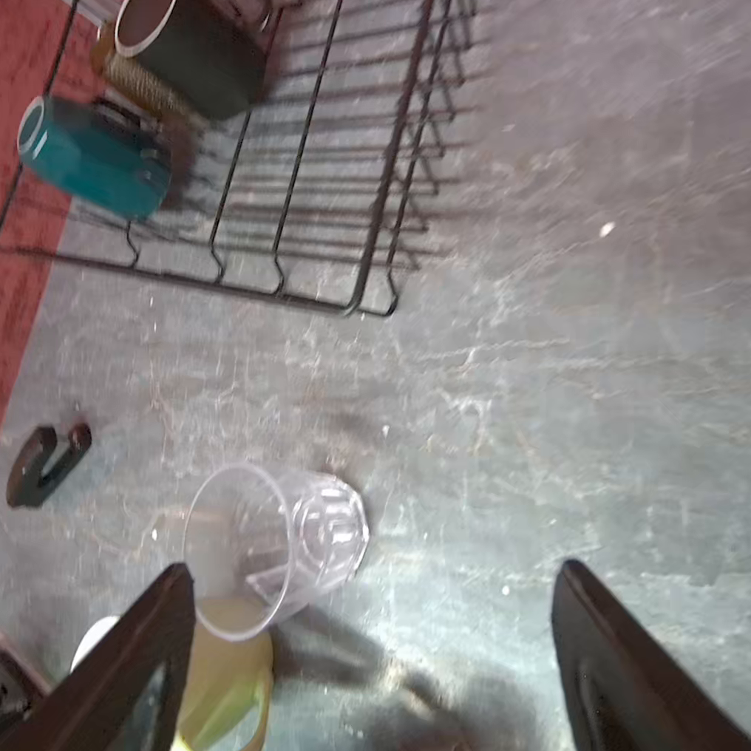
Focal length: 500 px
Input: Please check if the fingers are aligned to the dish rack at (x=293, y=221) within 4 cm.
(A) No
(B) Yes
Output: A
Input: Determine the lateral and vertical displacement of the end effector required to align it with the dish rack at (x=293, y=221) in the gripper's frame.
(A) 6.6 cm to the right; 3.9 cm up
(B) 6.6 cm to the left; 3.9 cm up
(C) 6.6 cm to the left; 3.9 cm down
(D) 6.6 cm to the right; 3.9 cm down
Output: C
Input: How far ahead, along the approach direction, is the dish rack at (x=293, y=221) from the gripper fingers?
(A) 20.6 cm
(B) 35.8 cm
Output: B
